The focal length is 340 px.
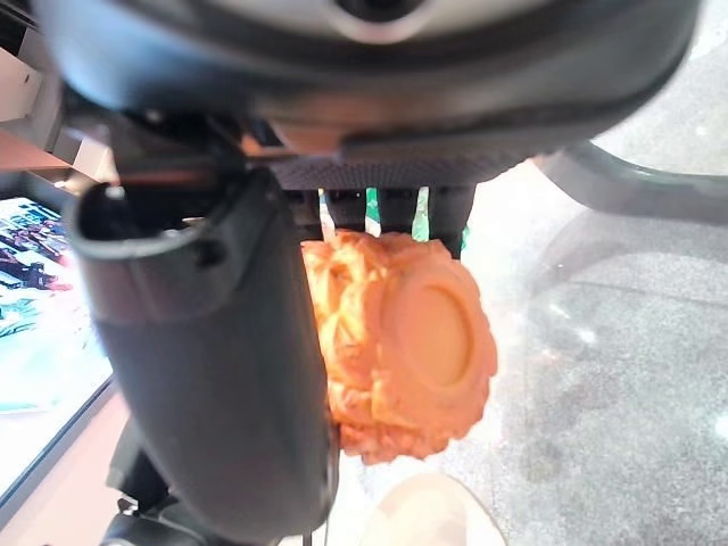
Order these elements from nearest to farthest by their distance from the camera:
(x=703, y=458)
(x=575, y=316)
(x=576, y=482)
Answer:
(x=703, y=458) < (x=576, y=482) < (x=575, y=316)

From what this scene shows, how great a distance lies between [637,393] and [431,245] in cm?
51.3

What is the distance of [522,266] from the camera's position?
751 millimetres

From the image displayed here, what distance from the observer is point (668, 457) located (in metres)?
0.396

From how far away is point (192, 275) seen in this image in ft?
0.137

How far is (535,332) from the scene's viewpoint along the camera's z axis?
643 mm

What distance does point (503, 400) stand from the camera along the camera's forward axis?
0.629 m

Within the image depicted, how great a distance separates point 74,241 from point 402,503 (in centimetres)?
29.5

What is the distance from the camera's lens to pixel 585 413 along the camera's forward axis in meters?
0.496

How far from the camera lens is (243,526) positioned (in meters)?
0.068

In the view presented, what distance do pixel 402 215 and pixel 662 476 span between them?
0.499 m

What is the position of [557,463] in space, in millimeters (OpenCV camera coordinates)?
(283, 260, 495)

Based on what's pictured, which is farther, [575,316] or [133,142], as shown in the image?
[575,316]

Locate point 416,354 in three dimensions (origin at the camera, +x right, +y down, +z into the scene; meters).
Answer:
(0.016, 0.021, 0.100)

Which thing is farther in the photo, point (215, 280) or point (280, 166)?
point (280, 166)

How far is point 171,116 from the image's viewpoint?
0.044m

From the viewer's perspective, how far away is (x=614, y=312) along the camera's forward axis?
538 millimetres

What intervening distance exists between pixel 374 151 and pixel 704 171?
0.710 meters

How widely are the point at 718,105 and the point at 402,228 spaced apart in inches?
29.68

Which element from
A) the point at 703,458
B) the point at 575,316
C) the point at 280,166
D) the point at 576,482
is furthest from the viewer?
the point at 575,316

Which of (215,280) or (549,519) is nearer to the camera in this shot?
(215,280)

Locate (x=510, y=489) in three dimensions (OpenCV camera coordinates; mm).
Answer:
(231, 323, 537)
